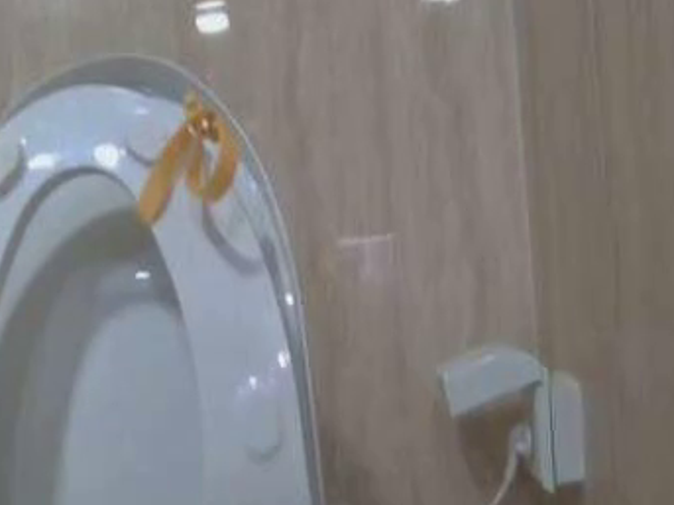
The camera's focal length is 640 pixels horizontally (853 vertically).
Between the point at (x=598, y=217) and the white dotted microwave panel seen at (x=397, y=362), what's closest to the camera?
I can't answer that: there isn't a white dotted microwave panel in the photo.
